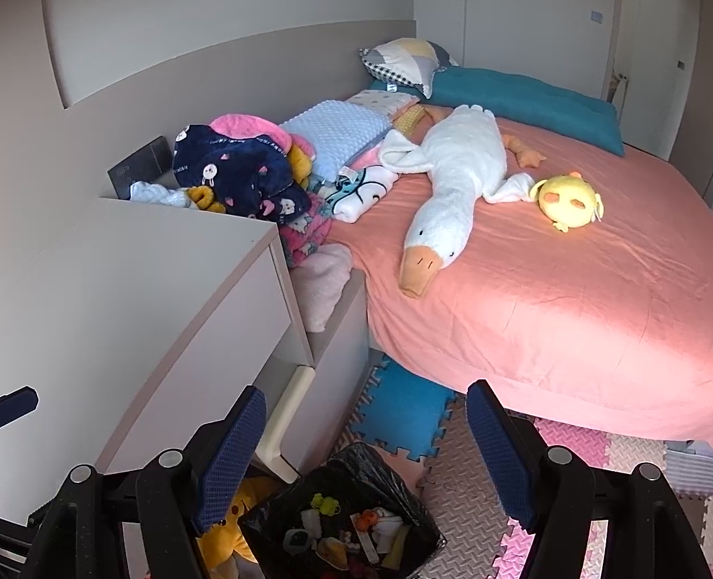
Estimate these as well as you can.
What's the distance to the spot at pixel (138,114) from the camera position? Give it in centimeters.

approx. 58 cm

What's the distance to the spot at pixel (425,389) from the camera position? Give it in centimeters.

approx. 103 cm

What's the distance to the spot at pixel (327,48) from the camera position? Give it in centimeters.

approx. 117 cm

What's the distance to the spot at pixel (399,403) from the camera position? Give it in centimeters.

approx. 101 cm

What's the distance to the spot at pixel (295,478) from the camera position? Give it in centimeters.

approx. 67 cm

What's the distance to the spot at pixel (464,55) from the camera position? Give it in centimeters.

approx. 212 cm

